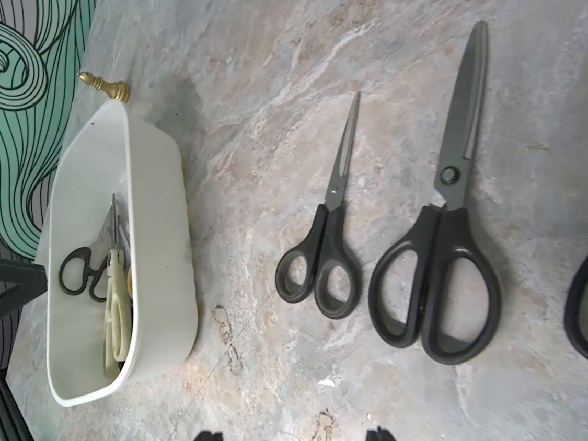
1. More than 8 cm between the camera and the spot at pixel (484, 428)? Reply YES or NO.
YES.
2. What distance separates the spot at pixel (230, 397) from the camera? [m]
~0.261 m.
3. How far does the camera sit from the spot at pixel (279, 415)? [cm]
~23.2 cm.
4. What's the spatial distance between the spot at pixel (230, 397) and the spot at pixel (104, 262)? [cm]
~21.7 cm.
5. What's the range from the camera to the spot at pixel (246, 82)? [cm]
~31.7 cm.
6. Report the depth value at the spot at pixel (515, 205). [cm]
~17.4 cm.
